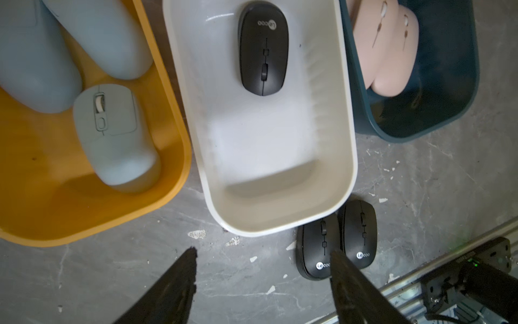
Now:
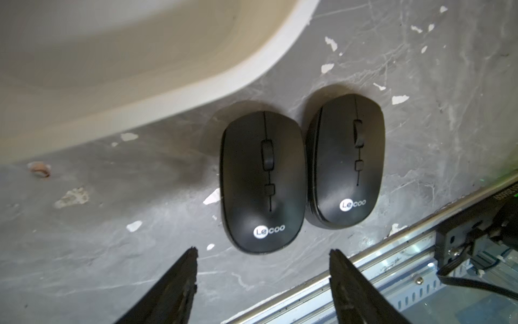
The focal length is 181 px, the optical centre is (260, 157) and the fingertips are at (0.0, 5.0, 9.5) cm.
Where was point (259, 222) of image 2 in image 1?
[319, 259]
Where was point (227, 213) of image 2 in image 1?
[304, 254]
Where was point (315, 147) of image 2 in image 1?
[343, 224]
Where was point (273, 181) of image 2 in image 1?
[326, 240]
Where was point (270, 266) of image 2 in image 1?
[315, 295]
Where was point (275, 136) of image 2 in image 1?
[326, 219]
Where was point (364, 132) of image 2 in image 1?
[366, 218]
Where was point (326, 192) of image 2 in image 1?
[349, 247]
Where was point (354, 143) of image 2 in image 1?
[361, 224]
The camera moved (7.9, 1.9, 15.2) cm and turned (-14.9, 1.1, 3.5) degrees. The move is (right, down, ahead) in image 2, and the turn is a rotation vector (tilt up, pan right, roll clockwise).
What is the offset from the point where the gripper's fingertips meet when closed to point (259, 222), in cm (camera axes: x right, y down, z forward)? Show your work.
In image 1: (319, 259)
Lens distortion: small
With the camera's turn undone = (319, 259) rotated by (14.9, -1.1, -3.5) degrees = (314, 200)
Shift in x = 314 - 259 = 55 px
Pixels from centre = 314 - 260 = 54 px
Depth = (focal length * move right - pixels from centre * move ahead) / shift = (181 * 7.9 - 54 * 15.2) / 55 = (1429.9 - 820.8) / 55 = 609.1 / 55 = 11.1 cm
Right of the camera ~ -0.1 cm
Down from the camera ~ 3.7 cm
From the fingertips = (right, down, depth) - fingertips = (-0.1, 3.7, 11.1) - (0.0, 5.0, 9.5) = (-0.1, -1.3, 1.6) cm
Would closing now pinch that exact spot? no
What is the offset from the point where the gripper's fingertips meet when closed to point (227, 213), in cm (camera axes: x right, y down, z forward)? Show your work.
In image 1: (304, 254)
Lens distortion: small
With the camera's turn undone = (304, 254) rotated by (14.9, -1.1, -3.5) degrees = (300, 197)
Shift in x = 300 - 227 = 73 px
Pixels from centre = 300 - 260 = 40 px
Depth = (focal length * move right - pixels from centre * move ahead) / shift = (181 * 7.9 - 40 * 15.2) / 73 = (1429.9 - 608) / 73 = 821.9 / 73 = 11.3 cm
Right of the camera ~ -2.1 cm
Down from the camera ~ 3.3 cm
From the fingertips = (right, down, depth) - fingertips = (-2.1, 3.3, 11.3) - (0.0, 5.0, 9.5) = (-2.1, -1.7, 1.8) cm
Would closing now pinch that exact spot? no
